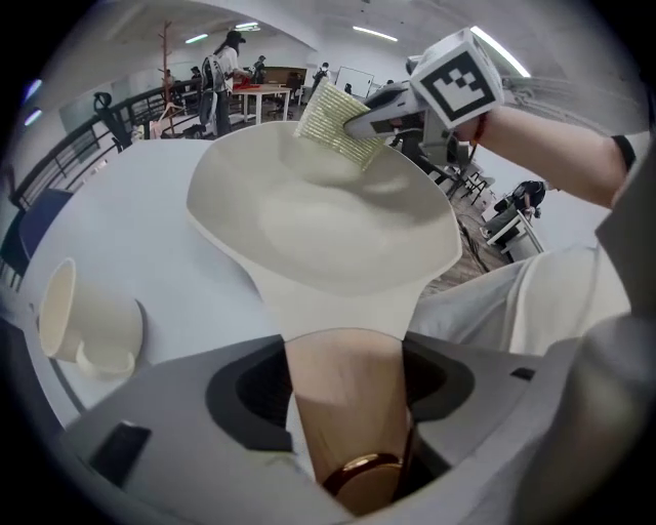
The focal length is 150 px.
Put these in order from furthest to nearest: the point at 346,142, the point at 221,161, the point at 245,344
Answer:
the point at 346,142 > the point at 221,161 > the point at 245,344

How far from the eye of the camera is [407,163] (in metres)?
0.207

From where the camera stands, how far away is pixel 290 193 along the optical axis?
0.230 meters

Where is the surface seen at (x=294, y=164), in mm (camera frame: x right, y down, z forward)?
(-75, -160, 235)

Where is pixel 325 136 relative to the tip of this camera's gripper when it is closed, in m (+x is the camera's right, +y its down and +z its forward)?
(-0.027, -0.228, 0.079)

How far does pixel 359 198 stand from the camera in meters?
0.252

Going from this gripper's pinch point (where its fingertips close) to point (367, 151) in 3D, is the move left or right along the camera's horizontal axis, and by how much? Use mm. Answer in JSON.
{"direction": "right", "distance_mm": 39}

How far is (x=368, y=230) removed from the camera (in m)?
0.225

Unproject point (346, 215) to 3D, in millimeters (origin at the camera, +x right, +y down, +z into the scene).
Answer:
(13, -66, 237)

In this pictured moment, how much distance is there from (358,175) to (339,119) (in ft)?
0.336

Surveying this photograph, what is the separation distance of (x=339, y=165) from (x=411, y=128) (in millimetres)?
133

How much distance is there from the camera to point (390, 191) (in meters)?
0.231

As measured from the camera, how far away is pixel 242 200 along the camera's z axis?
0.563ft

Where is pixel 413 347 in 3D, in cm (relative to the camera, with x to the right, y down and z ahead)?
(4.3, 5.2, 7.7)

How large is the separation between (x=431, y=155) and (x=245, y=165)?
10.04 inches

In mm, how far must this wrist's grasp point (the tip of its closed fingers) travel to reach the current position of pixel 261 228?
158

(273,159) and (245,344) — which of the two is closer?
(245,344)

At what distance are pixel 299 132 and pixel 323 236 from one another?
153mm

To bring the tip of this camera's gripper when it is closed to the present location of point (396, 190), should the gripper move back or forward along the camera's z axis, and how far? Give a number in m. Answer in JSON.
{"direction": "forward", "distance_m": 0.114}

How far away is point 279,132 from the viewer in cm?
19.5

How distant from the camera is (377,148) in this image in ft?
0.713

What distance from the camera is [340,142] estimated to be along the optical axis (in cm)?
19.9

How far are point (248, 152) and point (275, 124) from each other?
0.204ft

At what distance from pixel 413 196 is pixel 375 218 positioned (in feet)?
0.215

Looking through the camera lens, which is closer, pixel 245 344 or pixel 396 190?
pixel 245 344

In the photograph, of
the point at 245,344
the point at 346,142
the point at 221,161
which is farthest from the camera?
the point at 346,142

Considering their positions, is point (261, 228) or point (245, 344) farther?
point (261, 228)
